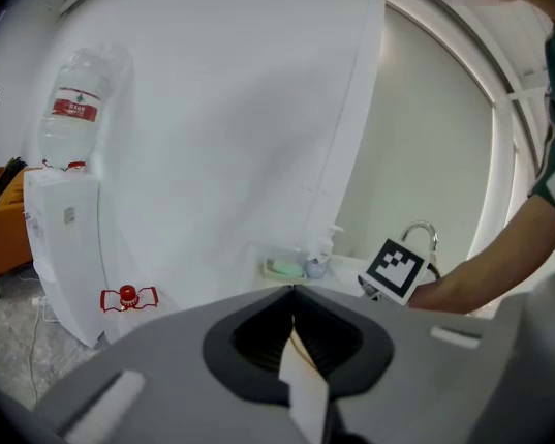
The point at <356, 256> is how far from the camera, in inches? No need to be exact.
Looks like 28 in.
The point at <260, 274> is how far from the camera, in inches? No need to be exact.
Looks like 15 in.
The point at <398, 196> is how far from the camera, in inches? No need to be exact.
Looks like 26 in.
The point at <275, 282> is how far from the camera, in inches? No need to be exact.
Looks like 15 in.
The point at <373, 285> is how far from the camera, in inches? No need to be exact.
Looks like 6 in.
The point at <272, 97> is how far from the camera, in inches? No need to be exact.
Looks like 16 in.
